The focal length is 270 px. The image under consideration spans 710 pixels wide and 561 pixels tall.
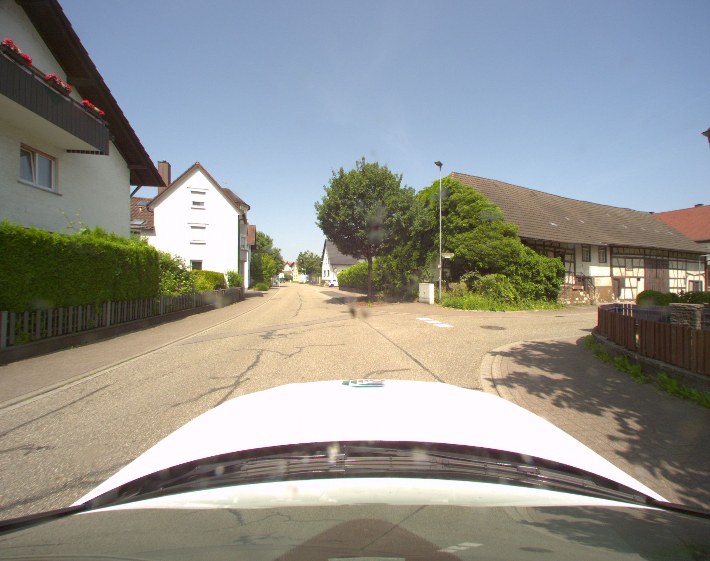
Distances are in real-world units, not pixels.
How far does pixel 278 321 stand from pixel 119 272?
4.75m

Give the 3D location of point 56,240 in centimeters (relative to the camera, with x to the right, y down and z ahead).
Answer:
(-652, -83, 571)

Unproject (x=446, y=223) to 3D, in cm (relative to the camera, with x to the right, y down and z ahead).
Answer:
(553, -350, 1702)

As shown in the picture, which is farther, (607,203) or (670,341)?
(607,203)

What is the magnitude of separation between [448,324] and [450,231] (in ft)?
29.6

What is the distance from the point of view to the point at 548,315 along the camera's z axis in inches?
483

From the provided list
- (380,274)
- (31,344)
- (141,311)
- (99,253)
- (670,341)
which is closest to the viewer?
(670,341)

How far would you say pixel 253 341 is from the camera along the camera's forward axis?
6747 mm

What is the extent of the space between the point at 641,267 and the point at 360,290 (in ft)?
79.0

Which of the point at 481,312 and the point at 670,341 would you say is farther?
the point at 481,312

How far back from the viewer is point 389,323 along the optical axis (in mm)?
9110

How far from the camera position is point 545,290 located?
1517 centimetres

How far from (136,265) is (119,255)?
0.71 m

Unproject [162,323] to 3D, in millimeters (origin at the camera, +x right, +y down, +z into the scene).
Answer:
(-6822, 1528, 9183)

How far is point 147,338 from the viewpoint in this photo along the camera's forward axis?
7.00 metres

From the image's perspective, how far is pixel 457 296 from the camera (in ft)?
44.5

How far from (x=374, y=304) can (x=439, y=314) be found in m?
4.12

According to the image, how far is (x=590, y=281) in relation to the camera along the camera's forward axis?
1934 cm

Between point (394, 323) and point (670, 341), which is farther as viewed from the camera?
point (394, 323)

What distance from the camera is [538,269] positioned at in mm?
14569

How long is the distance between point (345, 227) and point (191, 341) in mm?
9028

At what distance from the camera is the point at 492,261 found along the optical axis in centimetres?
1384

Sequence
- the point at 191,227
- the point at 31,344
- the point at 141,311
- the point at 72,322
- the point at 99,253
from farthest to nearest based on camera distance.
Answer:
the point at 191,227, the point at 141,311, the point at 99,253, the point at 72,322, the point at 31,344
